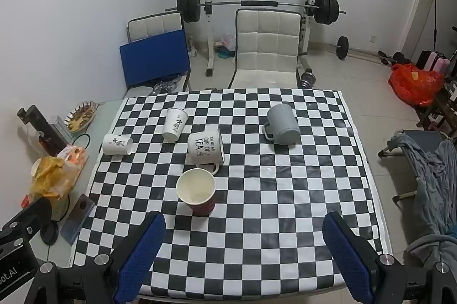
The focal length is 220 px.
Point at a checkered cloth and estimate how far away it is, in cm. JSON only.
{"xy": [281, 190], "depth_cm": 58.5}
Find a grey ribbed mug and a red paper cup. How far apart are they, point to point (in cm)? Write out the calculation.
Grey ribbed mug: pixel (282, 125), depth ≈ 62.0 cm
Red paper cup: pixel (197, 191), depth ≈ 47.6 cm
Offset across the image ≈ 26.9 cm
Depth offset = 62.0 - 47.6 = 14.4 cm
Total distance = sqrt(offset across the image^2 + depth offset^2) = sqrt(26.9^2 + 14.4^2) = 30.5 cm
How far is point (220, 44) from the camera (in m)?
2.261
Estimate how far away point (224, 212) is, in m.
0.549
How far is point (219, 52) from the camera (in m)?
2.291
